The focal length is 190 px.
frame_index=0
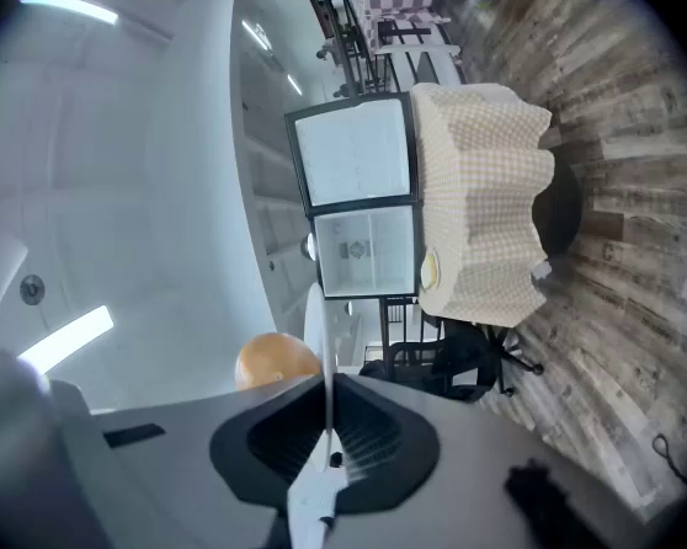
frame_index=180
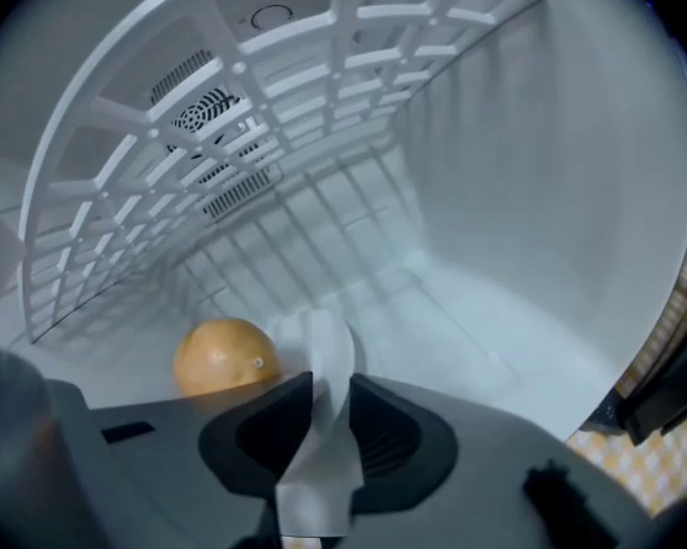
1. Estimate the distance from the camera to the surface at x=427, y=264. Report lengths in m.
0.20 m
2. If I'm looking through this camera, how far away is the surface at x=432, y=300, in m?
0.16 m
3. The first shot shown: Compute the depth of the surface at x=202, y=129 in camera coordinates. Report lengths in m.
1.47 m
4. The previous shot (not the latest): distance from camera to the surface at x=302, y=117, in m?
0.56 m
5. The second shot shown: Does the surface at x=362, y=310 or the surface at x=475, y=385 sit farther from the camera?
The surface at x=362, y=310
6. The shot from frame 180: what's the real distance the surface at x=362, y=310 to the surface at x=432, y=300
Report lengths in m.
0.07 m
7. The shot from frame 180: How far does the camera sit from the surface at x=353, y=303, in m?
0.20 m
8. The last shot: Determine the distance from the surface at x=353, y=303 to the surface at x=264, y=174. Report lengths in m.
0.16 m
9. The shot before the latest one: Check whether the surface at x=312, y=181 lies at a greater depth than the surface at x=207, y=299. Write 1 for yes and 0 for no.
0
